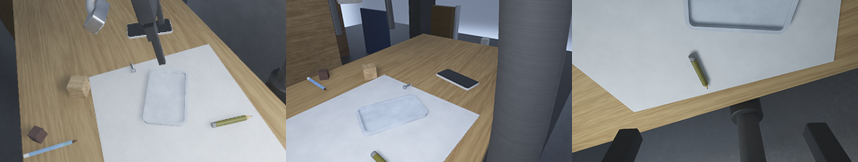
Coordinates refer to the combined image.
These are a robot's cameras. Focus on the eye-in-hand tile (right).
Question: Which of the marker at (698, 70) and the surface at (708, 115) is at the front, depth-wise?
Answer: marker at (698, 70)

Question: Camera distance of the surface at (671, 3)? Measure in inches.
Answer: 10.7

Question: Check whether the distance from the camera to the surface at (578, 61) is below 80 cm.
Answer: yep

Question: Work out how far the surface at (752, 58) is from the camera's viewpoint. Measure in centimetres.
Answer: 35.0

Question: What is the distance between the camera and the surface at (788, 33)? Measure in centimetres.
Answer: 30.9

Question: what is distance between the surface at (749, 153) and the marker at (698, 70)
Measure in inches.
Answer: 8.3

